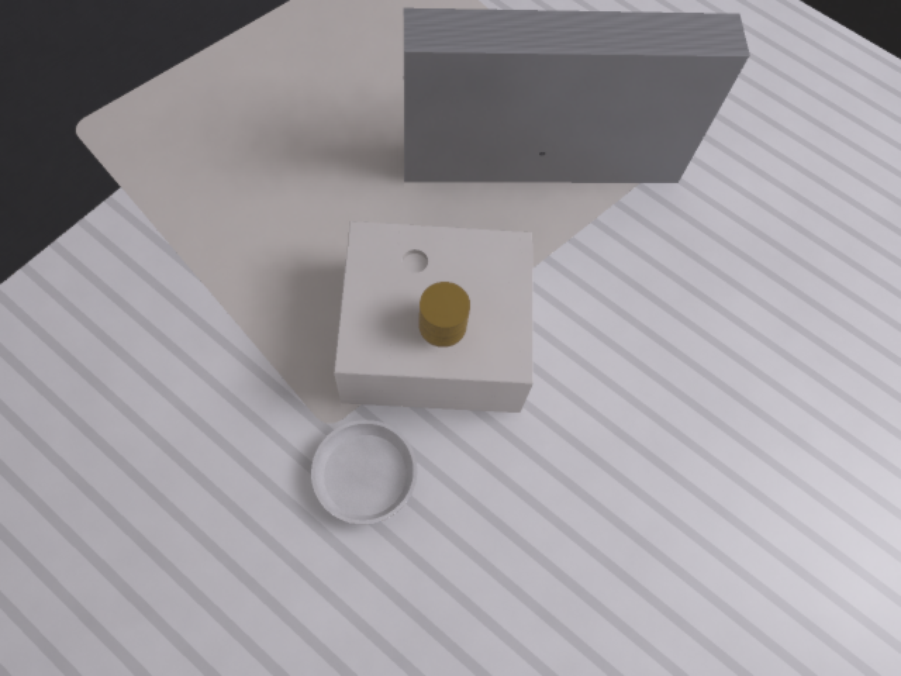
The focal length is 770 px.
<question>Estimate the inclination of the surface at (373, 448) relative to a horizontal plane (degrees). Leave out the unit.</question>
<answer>0</answer>
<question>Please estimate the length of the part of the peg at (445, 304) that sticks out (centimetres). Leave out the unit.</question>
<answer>2.8</answer>
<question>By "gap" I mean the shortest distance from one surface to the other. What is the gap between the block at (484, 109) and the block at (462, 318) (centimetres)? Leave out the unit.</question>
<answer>6.7</answer>
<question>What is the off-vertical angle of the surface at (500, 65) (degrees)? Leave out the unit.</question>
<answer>0</answer>
